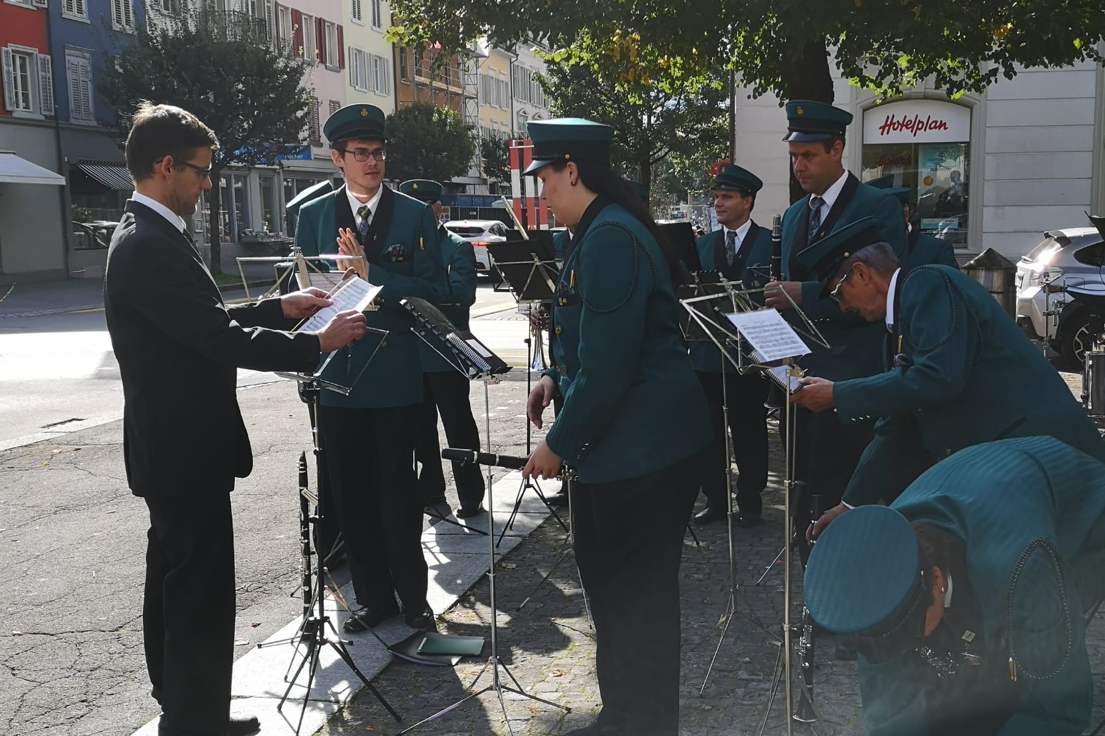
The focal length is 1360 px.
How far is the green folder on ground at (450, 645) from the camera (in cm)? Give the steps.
Edge pixels: (421, 643), (483, 645)
Physical span ≈ 26.9 cm
Span in the image = √((483 − 421)² + (645 − 643)²) = 62 px
Distance = focal length × physical span / span in the image = 1360 × 26.9 / 62 = 590.1 cm
